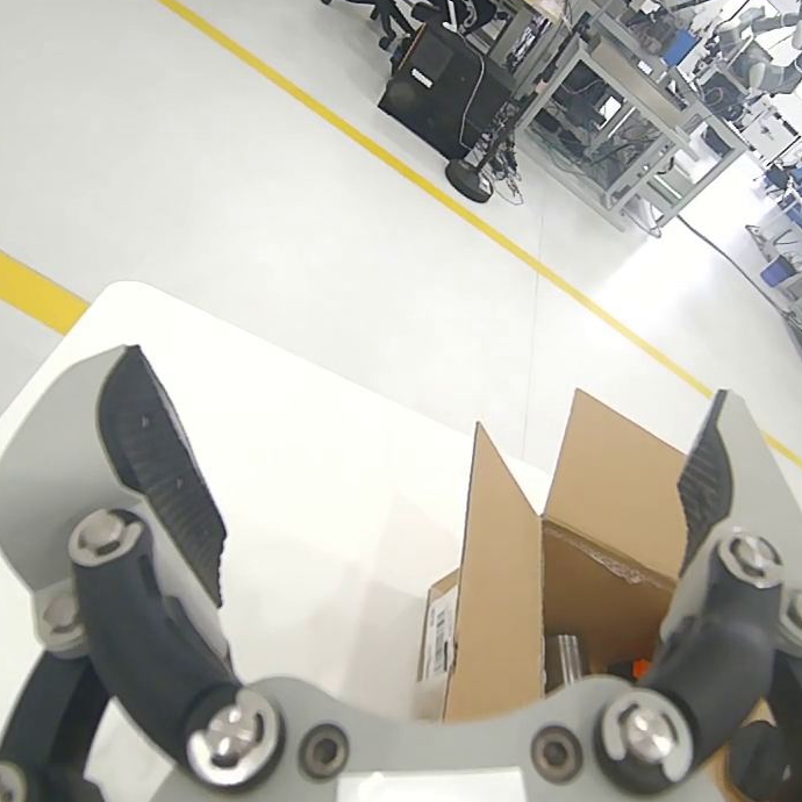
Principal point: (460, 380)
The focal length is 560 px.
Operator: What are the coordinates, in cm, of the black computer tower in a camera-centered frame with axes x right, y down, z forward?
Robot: -3.1, -126.5, 254.5
